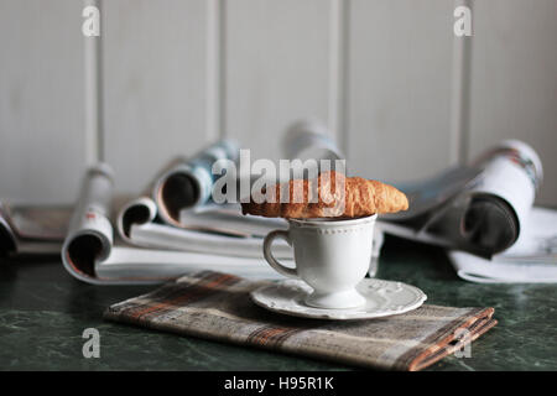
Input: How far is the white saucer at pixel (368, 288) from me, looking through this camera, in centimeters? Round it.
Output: about 98 cm
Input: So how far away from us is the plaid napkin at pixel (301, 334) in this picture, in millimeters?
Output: about 874 mm
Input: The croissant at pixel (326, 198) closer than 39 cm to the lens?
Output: no
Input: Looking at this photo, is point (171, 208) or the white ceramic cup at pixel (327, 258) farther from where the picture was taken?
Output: point (171, 208)
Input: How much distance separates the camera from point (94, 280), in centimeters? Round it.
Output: about 108 cm
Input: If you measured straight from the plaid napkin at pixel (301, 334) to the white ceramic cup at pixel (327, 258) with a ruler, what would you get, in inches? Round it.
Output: about 3 in
